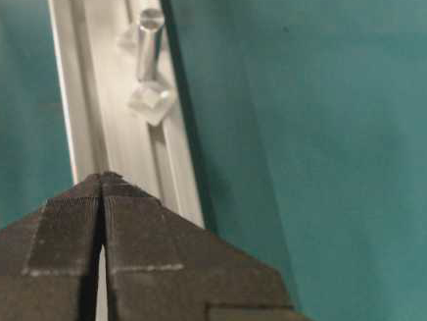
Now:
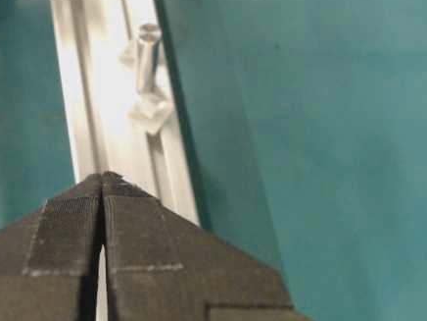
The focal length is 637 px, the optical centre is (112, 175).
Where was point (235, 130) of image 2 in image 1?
[240, 119]
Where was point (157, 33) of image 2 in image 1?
[159, 20]
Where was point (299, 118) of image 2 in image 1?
[307, 106]
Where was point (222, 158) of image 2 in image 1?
[227, 149]
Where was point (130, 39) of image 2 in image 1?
[131, 23]
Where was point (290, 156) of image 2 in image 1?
[297, 147]
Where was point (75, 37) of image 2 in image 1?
[72, 21]
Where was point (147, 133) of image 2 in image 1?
[148, 124]
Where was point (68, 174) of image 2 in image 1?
[65, 168]
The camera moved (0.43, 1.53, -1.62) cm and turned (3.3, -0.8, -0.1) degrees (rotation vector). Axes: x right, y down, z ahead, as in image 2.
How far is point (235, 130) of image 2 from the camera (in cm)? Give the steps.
Match in image 1: (240, 119)
Lens distortion: small
Corrected for the turn = (240, 119) rotated by (-3.3, 0.8, 0.1) degrees = (249, 156)
Parallax in y = 156 − 130 = 26 px
Pixels from centre = 156 − 175 = -19 px
Depth = (focal length × move down − pixels from centre × move ahead) ÷ parallax = (637 × 1.53 − (-19) × (-1.62)) ÷ 26 = (974.61 − 30.78) ÷ 26 = 943.83 ÷ 26 = 36.3 cm
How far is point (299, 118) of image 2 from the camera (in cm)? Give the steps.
Match in image 1: (307, 106)
Lens distortion: small
Corrected for the turn = (307, 106) rotated by (-3.3, 0.8, 0.1) degrees = (316, 143)
Parallax in y = 143 − 118 = 25 px
Pixels from centre = 143 − 175 = -32 px
Depth = (focal length × move down − pixels from centre × move ahead) ÷ parallax = (637 × 1.53 − (-32) × (-1.62)) ÷ 25 = (974.61 − 51.84) ÷ 25 = 922.77 ÷ 25 = 36.9 cm
